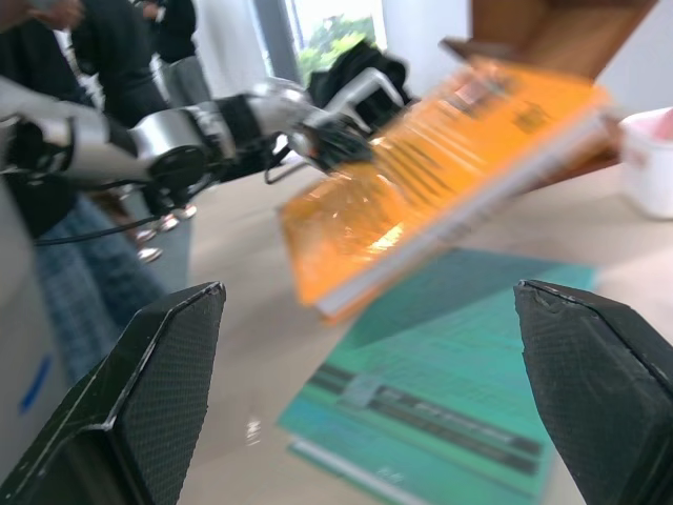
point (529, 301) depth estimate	9 centimeters.
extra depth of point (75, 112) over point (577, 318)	28 centimeters.
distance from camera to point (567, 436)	8 centimeters.
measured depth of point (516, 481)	22 centimeters.
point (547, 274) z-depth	33 centimeters.
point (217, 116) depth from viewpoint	43 centimeters.
